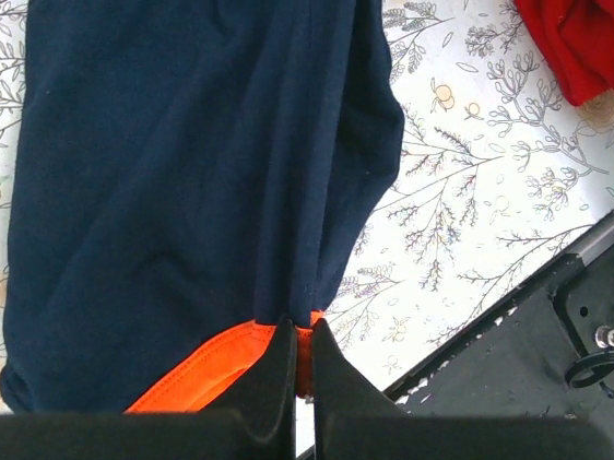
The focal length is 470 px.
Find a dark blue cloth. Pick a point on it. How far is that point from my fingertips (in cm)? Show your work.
Where the fingertips would meet: pixel (307, 326), depth ≈ 14.9 cm
Dark blue cloth: pixel (211, 133), depth ≈ 20.6 cm
Ahead = object depth - fingertip depth = 20.6 - 14.9 = 5.7 cm
Right of the fingertips ≈ -4.3 cm
Down from the fingertips ≈ -7.7 cm
Distance = √(ahead² + right² + down²) = √(5.7² + (-4.3)² + (-7.7)²) = 10.5 cm
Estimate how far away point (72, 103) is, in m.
0.20
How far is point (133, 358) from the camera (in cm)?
20.1
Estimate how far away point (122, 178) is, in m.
0.20
